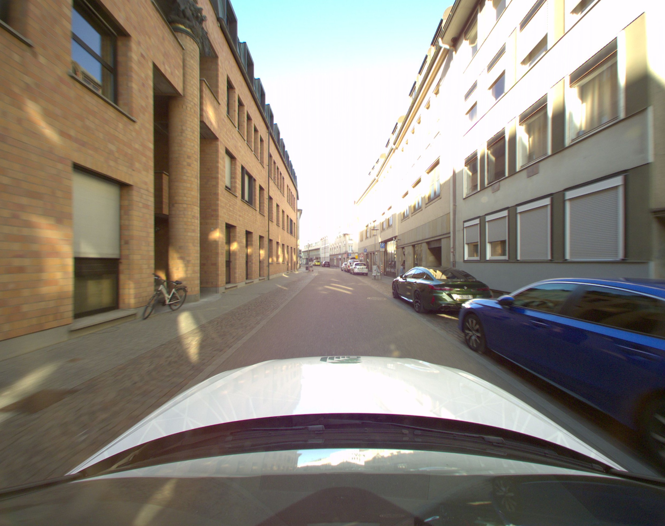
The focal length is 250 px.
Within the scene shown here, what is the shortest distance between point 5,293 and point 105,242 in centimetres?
228

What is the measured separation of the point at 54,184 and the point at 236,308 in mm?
5211

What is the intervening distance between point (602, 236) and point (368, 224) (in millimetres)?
32888

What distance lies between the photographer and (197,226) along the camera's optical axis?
940 centimetres

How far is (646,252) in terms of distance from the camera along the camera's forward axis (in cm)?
447

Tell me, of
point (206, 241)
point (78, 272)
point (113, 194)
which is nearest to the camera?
point (78, 272)

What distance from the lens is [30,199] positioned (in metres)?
4.19

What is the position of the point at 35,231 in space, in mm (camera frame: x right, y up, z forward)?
(-5155, 502, 4256)

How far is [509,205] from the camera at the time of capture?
7.94 meters

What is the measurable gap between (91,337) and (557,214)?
1094 centimetres

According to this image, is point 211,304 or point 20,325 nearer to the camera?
point 20,325

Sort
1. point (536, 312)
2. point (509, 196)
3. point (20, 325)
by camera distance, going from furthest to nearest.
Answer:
point (509, 196), point (20, 325), point (536, 312)

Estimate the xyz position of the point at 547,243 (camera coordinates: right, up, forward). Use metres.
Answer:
(5.54, 0.46, 6.55)

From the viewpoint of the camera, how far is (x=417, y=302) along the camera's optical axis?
7758 mm

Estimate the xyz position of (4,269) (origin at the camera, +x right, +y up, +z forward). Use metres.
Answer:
(-5.13, -0.12, 3.84)

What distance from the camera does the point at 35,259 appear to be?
424 centimetres

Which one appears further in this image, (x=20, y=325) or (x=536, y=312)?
(x=20, y=325)

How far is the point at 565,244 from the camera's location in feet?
19.6

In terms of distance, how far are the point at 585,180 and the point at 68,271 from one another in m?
10.8

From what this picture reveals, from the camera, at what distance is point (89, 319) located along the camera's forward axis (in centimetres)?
546

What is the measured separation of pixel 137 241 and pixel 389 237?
74.0 ft

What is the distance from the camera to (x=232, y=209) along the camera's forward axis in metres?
13.3
